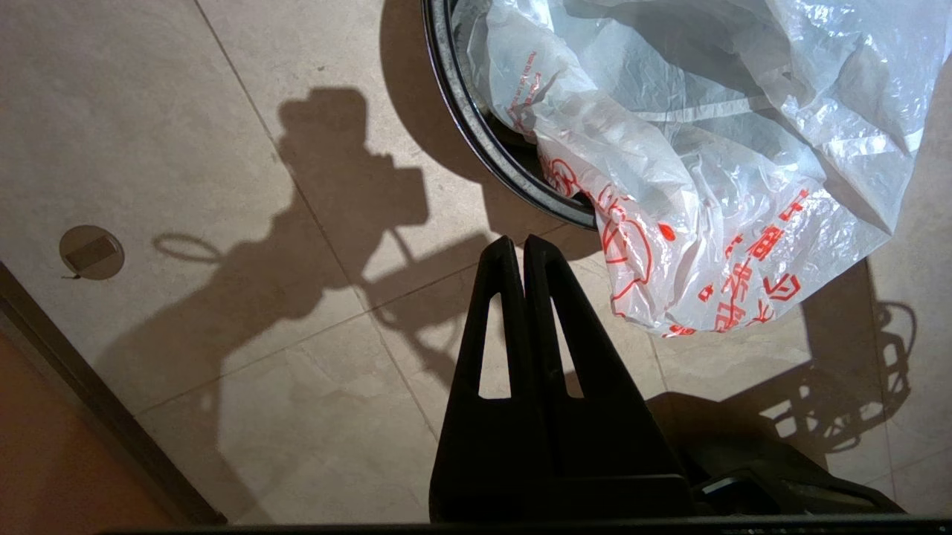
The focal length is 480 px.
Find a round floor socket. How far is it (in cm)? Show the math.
Position in the image: (91, 247)
Endpoints: (91, 225), (91, 279)
Size in the image = 279 - 225 = 54 px
True size ≈ 5.8 cm
Depth = focal length · true size / size in the image = 480 · 5.8 / 54 = 51.6 cm
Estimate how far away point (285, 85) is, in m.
0.475
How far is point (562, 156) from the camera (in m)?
0.278
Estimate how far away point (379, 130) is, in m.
0.501
